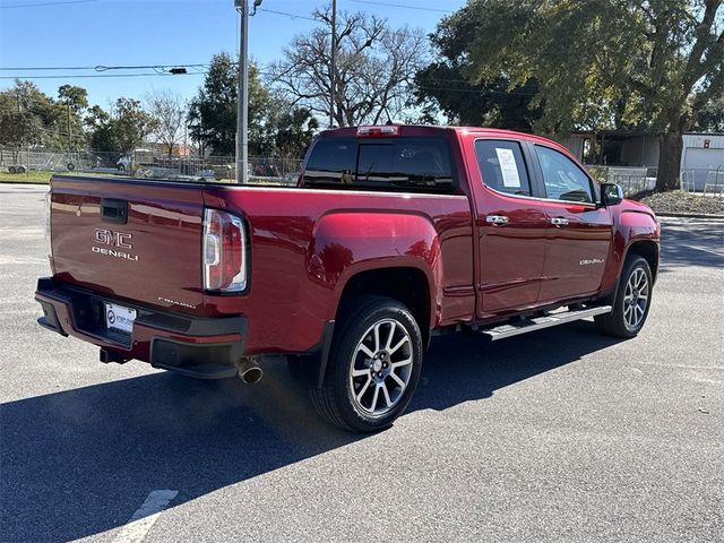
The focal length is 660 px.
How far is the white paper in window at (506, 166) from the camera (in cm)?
521.7
